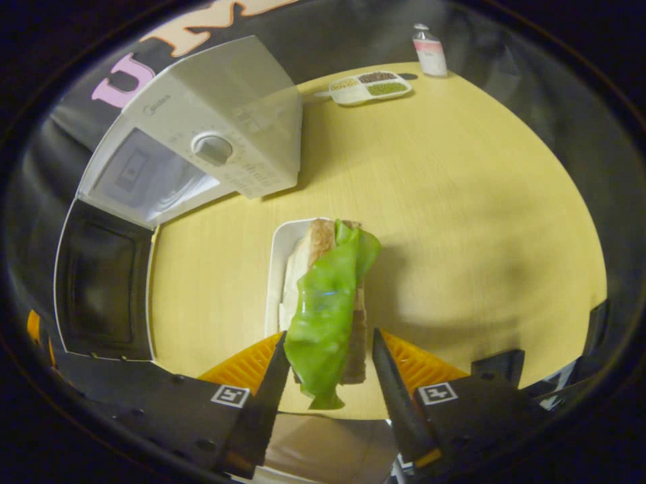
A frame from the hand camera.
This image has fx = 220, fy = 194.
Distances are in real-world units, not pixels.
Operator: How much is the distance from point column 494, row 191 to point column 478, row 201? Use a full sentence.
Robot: The 3D distance between point column 494, row 191 and point column 478, row 201 comes to 1.2 in.
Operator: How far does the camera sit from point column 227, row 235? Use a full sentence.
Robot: Looking through the camera, point column 227, row 235 is about 12.6 in away.
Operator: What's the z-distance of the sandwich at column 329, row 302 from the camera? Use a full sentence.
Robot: Seen from the camera, the sandwich at column 329, row 302 lies at a depth of 4.1 in.
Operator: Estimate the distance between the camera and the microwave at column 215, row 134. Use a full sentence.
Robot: Seen from the camera, the microwave at column 215, row 134 lies at a depth of 6.7 in.
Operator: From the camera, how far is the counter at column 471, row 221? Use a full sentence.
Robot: The depth of the counter at column 471, row 221 is 7.5 in.
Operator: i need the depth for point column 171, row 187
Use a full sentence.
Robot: Point column 171, row 187 is at a depth of 14.6 in.
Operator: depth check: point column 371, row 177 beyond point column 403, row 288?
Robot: Yep
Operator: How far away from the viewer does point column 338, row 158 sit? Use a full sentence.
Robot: Along the camera's viewing axis, point column 338, row 158 is 11.2 in out.
